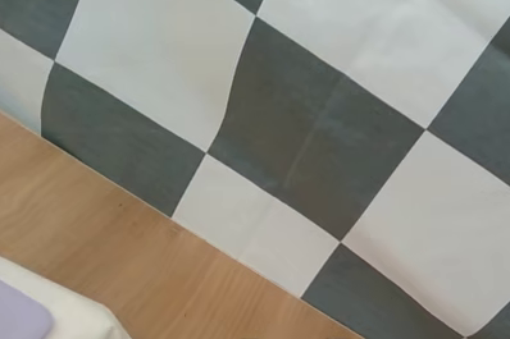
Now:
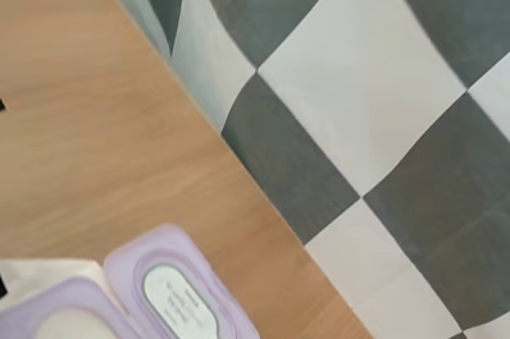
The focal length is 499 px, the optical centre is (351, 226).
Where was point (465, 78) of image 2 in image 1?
[250, 4]
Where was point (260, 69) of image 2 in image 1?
[58, 58]
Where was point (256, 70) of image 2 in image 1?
[55, 60]
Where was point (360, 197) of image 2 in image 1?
[205, 153]
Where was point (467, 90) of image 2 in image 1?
[255, 15]
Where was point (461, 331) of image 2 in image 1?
[339, 242]
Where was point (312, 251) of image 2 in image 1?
[179, 220]
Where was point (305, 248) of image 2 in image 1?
[173, 220]
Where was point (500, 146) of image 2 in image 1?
[304, 59]
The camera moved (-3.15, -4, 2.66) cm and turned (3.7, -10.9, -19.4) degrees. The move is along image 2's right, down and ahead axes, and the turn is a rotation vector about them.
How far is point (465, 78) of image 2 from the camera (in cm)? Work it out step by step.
Same point in image 1: (250, 4)
Lens distortion: small
Corrected for the turn = (250, 4) rotated by (-3.7, 10.9, 19.4) degrees = (417, 38)
Shift in x = 417 - 465 = -48 px
Pixels from centre = 417 - 351 = 66 px
Depth = (focal length * move right - pixels from centre * move ahead) / shift = (499 * (-3.15) - 66 * 2.66) / (-48) = (-1571.85 - 175.56) / (-48) = -1747.41 / (-48) = 36.4 cm
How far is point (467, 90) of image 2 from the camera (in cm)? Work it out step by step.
Same point in image 1: (255, 15)
Lens distortion: small
Corrected for the turn = (255, 15) rotated by (-3.7, 10.9, 19.4) degrees = (418, 49)
Shift in x = 418 - 467 = -49 px
Pixels from centre = 418 - 351 = 67 px
Depth = (focal length * move right - pixels from centre * move ahead) / shift = (499 * (-3.15) - 67 * 2.66) / (-49) = (-1571.85 - 178.22) / (-49) = -1750.07 / (-49) = 35.7 cm
